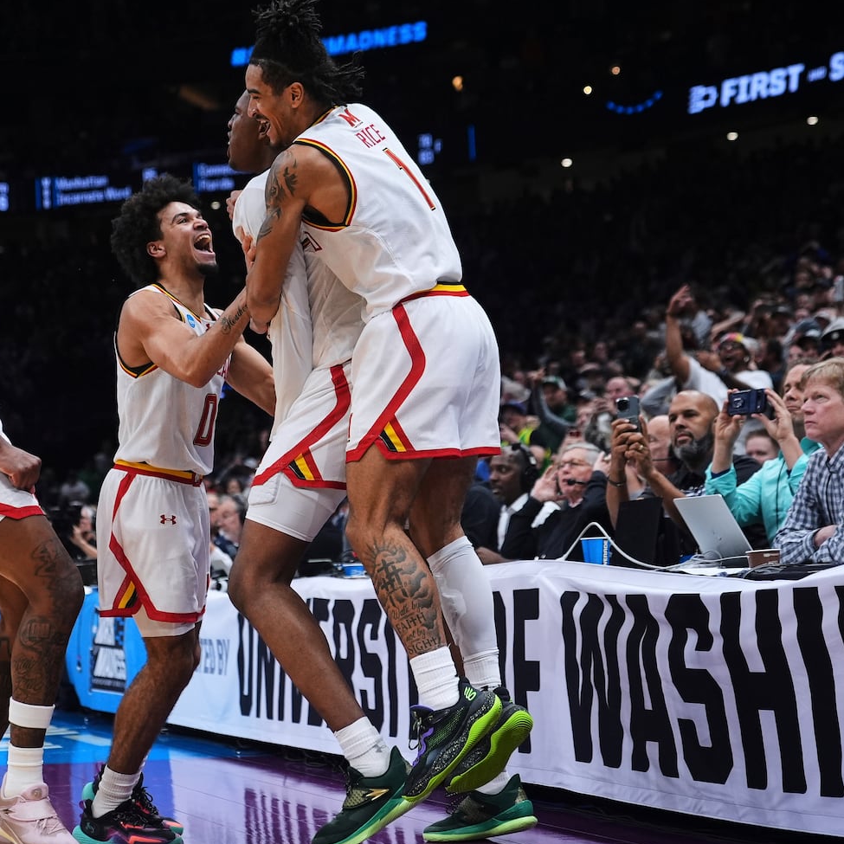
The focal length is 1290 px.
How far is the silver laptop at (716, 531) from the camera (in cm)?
499.6
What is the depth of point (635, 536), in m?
5.28
